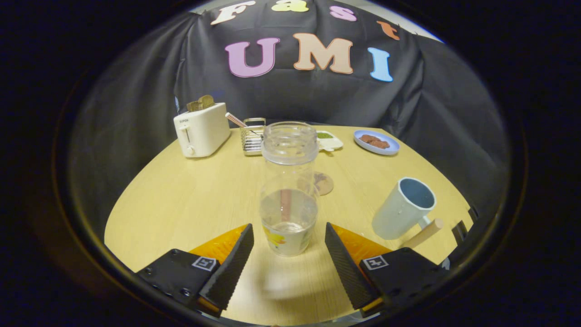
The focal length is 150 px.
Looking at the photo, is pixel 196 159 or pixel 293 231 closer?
pixel 293 231

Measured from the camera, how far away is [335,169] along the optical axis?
0.38 meters

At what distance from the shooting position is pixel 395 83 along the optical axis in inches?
25.68

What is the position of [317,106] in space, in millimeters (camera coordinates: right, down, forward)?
(127, -396, 753)

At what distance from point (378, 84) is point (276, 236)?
40.27 inches

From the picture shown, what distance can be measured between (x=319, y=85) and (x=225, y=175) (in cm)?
70.7

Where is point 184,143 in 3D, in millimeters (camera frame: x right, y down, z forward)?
(-320, -86, 339)

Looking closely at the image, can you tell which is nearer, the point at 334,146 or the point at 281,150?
the point at 281,150

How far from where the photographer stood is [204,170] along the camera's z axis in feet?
1.13

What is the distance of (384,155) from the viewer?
1.513 feet

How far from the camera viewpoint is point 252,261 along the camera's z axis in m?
0.17

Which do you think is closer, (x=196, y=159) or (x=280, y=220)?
(x=280, y=220)

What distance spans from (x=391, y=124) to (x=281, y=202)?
3.434 feet

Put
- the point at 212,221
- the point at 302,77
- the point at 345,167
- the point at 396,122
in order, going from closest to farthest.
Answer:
1. the point at 212,221
2. the point at 345,167
3. the point at 302,77
4. the point at 396,122

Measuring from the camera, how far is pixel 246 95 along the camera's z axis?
0.67 m

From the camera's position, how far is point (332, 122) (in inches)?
31.86

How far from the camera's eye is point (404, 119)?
794 mm

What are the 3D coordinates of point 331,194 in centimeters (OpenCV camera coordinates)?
(7.8, 6.0, 30.2)

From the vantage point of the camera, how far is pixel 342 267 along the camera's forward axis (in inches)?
3.15

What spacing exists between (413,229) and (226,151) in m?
0.55

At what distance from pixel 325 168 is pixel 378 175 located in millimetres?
153

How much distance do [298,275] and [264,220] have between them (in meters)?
0.12

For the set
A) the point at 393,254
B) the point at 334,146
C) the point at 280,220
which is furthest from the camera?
the point at 334,146
